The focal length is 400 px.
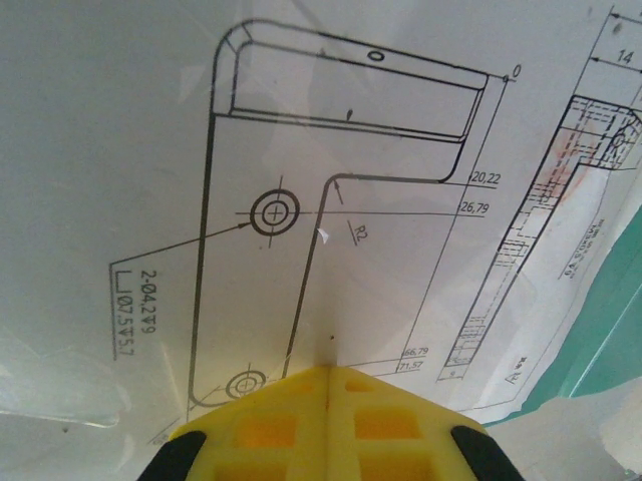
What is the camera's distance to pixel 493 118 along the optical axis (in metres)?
0.073

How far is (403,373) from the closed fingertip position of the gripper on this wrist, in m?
0.024

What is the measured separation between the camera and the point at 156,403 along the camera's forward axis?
2.98 inches

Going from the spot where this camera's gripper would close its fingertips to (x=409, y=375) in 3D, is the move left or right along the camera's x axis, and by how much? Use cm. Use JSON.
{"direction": "right", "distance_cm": 2.3}

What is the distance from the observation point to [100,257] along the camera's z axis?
0.056m

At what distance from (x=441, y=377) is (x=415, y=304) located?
0.037 m

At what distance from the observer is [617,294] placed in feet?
0.430

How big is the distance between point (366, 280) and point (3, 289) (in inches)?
2.33

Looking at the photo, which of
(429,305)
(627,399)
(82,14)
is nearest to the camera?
(82,14)

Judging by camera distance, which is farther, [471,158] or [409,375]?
[409,375]

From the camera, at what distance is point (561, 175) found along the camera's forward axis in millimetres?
88

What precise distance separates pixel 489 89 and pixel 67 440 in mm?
99

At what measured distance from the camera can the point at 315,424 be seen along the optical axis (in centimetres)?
6.6

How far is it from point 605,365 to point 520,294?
0.090 m

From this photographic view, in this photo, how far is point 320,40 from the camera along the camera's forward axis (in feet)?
0.174

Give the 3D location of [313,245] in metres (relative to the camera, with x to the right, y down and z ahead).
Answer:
(-0.001, 0.001, 0.071)

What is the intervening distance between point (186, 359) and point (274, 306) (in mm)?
19

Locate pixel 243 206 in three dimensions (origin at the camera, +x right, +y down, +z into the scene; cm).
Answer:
(-1.2, -0.5, 6.1)

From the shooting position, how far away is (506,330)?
115mm

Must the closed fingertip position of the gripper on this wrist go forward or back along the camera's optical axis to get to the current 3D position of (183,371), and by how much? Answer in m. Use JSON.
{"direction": "back", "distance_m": 0.019}

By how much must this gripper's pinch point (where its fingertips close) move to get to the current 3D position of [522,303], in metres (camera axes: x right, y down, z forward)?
(0.055, -0.017, 0.017)

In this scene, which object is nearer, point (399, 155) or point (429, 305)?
point (399, 155)

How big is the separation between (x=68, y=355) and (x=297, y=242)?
41 mm

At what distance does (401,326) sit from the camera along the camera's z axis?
0.309 ft

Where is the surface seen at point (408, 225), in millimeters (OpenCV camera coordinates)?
(17, -3, 78)

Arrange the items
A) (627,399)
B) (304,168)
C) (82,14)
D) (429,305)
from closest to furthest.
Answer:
1. (82,14)
2. (304,168)
3. (429,305)
4. (627,399)
